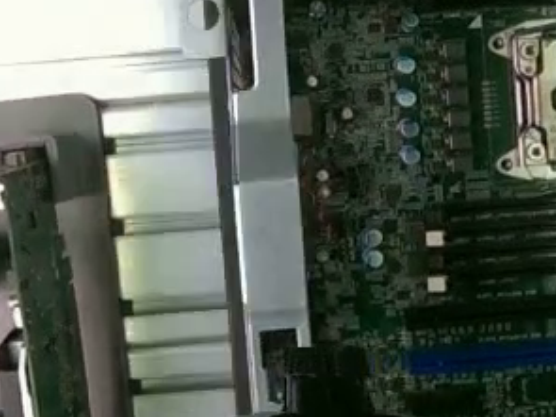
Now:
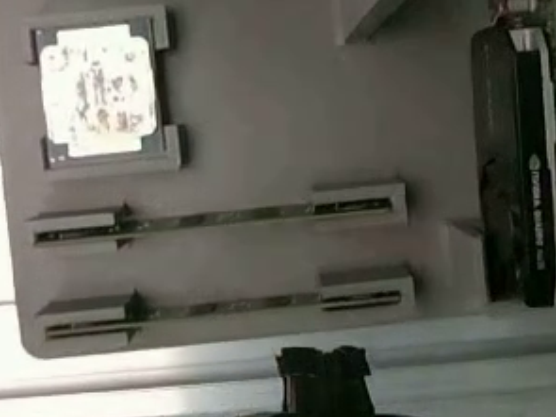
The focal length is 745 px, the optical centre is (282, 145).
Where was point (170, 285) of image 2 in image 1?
out of view
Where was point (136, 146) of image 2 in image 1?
out of view
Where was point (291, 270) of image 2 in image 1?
out of view
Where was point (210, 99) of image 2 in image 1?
out of view
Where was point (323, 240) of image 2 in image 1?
out of view
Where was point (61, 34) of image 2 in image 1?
out of view
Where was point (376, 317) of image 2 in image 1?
out of view
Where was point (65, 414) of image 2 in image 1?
out of view
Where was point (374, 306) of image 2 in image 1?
out of view
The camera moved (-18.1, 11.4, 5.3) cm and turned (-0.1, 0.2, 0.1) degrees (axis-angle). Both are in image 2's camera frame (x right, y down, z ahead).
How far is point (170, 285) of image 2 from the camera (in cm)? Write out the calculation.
Match in image 1: out of view, so can't triangulate
Depth by eye ~ 30.2 cm
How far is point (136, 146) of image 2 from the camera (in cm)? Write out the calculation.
Match in image 1: out of view, so can't triangulate
Depth by eye ~ 28.8 cm
